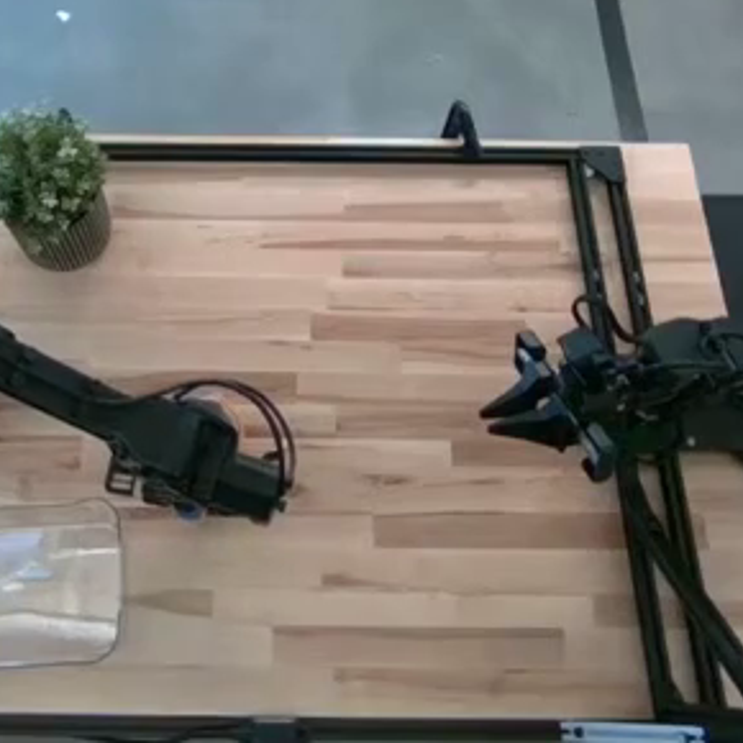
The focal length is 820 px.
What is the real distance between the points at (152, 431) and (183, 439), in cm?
2.9
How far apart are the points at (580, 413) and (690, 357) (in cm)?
11.6
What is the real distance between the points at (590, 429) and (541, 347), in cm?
12.1
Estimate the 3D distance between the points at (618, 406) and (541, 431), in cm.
8.2
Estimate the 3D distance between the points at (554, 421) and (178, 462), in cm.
39.1
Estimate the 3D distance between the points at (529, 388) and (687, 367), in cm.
15.4
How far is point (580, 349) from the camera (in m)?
0.804
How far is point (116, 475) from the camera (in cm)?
88.7
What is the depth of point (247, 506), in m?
0.769
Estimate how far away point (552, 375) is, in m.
0.861
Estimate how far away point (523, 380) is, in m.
0.864
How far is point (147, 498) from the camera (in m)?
0.907
